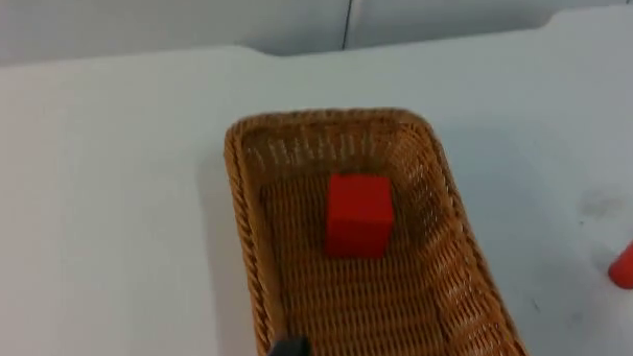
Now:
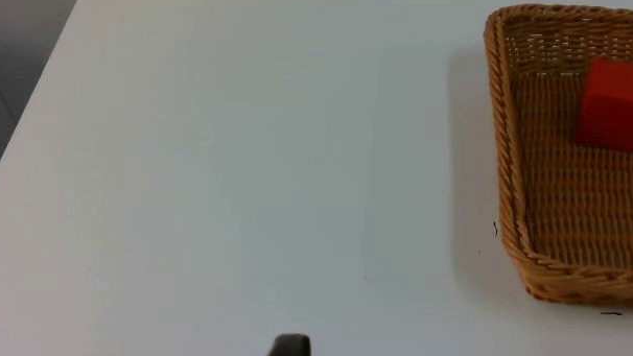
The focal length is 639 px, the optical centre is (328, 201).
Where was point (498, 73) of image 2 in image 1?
[243, 204]
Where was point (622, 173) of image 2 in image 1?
[372, 284]
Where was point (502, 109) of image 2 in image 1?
[251, 250]
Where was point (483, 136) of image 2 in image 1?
[239, 256]
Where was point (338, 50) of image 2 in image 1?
[69, 166]
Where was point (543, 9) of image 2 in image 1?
[280, 118]
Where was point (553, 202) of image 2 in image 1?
[312, 330]
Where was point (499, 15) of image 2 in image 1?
[237, 131]
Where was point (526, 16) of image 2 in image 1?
[264, 127]
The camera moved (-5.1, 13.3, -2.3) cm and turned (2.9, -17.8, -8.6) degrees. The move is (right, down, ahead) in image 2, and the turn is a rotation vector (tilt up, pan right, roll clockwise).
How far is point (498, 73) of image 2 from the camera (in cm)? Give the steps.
In image 1: (243, 204)
Lens distortion: small
Corrected for the turn = (243, 204) rotated by (-2.9, 17.8, 8.6) degrees = (441, 239)
Disparity in y = 239 - 73 = 166 px
Pixels from centre = 239 - 201 = 38 px
Depth = (focal length × move down - pixels from centre × move ahead) / disparity = (639 × 13.3 - 38 × (-2.3)) / 166 = (8498.7 - (-87.4)) / 166 = 8586.1 / 166 = 51.7 cm
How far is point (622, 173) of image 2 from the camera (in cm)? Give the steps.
In image 1: (372, 284)
Lens distortion: small
Corrected for the turn = (372, 284) rotated by (-2.9, 17.8, 8.6) degrees = (566, 346)
Disparity in y = 346 - 173 = 173 px
Pixels from centre = 346 - 201 = 145 px
Depth = (focal length × move down - pixels from centre × move ahead) / disparity = (639 × 13.3 - 145 × (-2.3)) / 173 = (8498.7 - (-333.5)) / 173 = 8832.2 / 173 = 51.1 cm
